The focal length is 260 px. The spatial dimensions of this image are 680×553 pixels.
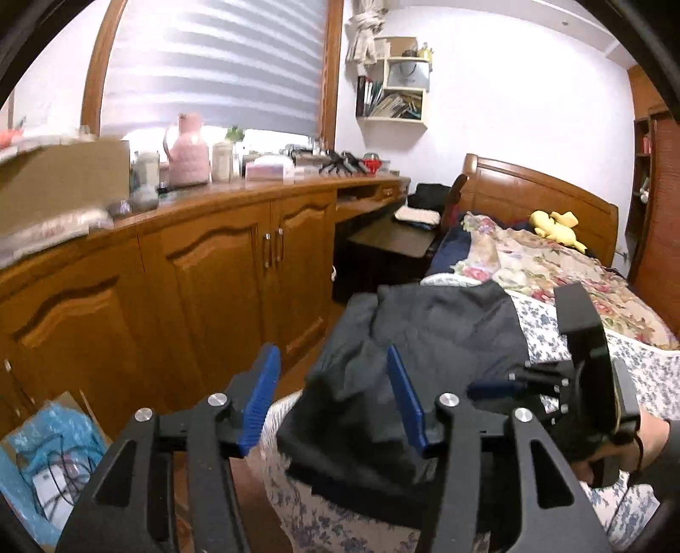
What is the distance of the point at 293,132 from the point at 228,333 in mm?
1160

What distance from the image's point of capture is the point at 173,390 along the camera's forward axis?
0.537 metres

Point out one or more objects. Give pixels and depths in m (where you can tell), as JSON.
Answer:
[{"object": "wooden cabinet run", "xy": [221, 272], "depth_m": 0.594}, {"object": "floral quilt", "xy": [548, 267], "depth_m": 0.983}, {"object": "bed", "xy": [628, 353]}, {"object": "large black garment", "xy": [425, 348]}]

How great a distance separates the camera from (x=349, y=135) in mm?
1729

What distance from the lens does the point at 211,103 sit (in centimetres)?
76.8

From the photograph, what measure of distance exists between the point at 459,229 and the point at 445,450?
4.631ft

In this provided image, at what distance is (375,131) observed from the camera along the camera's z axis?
1873mm

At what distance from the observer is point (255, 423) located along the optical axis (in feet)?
0.254

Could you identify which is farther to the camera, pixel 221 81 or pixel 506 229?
pixel 506 229

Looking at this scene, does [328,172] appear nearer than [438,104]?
Yes

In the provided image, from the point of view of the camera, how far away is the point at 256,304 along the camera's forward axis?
0.748m

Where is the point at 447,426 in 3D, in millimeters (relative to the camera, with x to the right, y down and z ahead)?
(35, 43, 68)

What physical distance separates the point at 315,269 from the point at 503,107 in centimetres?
187.1

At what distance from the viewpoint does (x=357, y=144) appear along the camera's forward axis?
6.121ft

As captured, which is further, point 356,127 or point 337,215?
point 356,127

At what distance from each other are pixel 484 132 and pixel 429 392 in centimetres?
213.5

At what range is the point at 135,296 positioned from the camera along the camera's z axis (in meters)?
0.403

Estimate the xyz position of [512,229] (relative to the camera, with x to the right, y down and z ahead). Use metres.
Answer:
(1.122, -0.358, 1.350)
